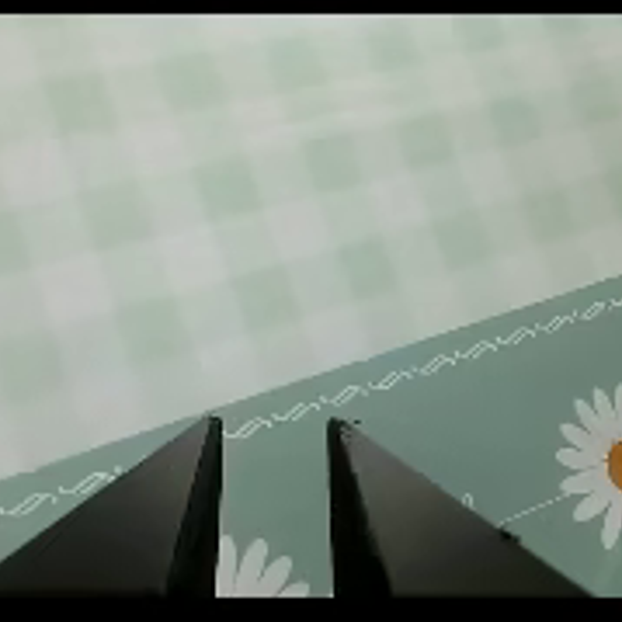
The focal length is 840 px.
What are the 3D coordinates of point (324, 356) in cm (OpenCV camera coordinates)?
(0.9, 2.9, 54.2)

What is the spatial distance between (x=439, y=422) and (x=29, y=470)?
0.851 ft

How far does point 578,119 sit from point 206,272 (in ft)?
1.041

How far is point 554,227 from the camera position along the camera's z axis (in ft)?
2.012

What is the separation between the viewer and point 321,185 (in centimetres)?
57.0

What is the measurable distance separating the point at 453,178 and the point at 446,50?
103 millimetres

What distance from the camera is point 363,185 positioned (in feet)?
1.899

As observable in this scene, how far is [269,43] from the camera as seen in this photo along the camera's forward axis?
583 mm

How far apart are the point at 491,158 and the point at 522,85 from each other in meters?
0.070

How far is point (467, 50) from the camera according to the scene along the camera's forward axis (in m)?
0.631

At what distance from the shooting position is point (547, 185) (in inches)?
24.48

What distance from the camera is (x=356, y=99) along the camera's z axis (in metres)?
0.594

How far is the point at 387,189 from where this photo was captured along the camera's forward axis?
584 mm

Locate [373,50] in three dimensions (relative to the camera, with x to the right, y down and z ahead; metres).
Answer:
(0.045, -0.189, 0.607)

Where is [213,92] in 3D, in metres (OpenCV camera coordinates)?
(-0.066, -0.148, 0.562)

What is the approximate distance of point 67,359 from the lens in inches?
19.52

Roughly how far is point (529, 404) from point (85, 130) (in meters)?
0.347

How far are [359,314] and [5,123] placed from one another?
0.839 ft
